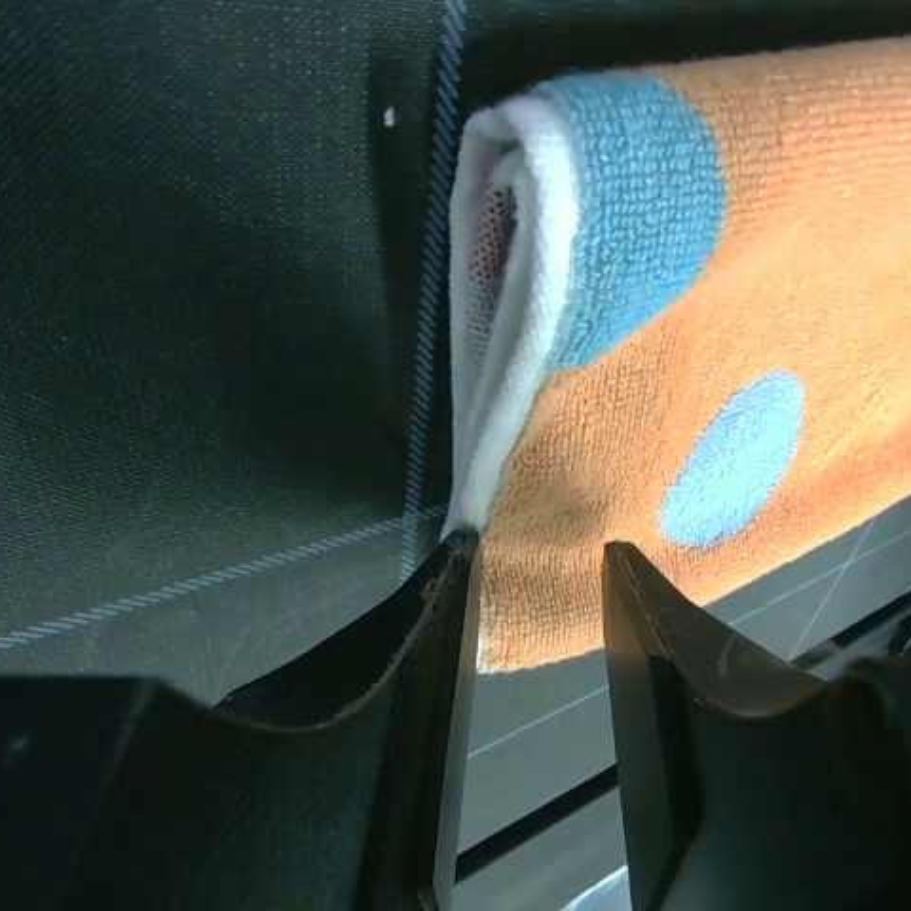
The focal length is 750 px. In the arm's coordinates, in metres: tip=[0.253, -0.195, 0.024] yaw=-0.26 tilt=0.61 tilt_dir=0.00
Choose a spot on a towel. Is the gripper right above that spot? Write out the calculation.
Towel: at (754, 285)
Where the gripper would land: (539, 550)
Error right in the image ≈ 0.038 m
Error up in the image ≈ 0.051 m
Image right, in the arm's axes = (cos(yaw), sin(yaw)) = (cos(-0.26), sin(-0.26)) = (0.966, -0.257)
Image up, in the arm's axes = (-sin(yaw), cos(yaw)) = (0.257, 0.966)
Move = error right × image right + error up × image up = 0.038 × (0.966, -0.257) + 0.051 × (0.257, 0.966) = (0.050, 0.039) m
New position = tip + move = (0.253, -0.195) + (0.050, 0.039) = (0.303, -0.156) m
Distance to move = √(0.050² + 0.039²) = 0.063 m
Lined up (within 0.02 m)? 0.063 ≥ 0.02, so no
